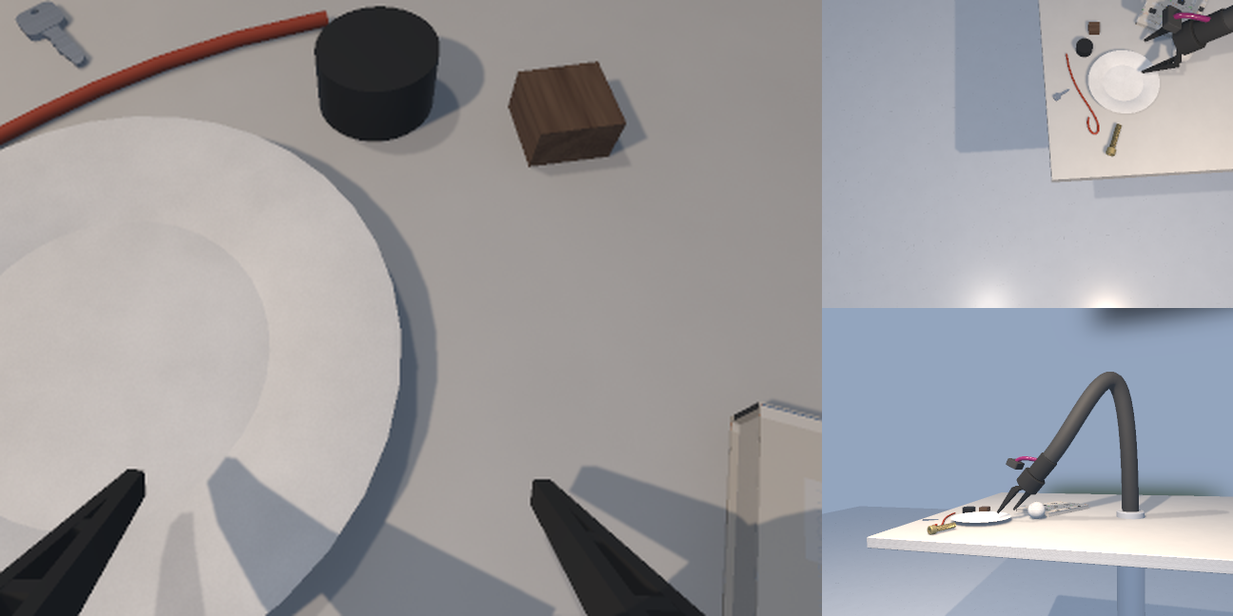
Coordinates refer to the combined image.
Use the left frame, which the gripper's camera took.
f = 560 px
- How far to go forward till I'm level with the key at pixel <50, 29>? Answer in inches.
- 6.3in
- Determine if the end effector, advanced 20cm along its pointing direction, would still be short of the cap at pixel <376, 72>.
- no
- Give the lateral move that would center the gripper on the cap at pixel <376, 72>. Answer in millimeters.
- right by 13mm
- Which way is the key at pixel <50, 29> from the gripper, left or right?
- left
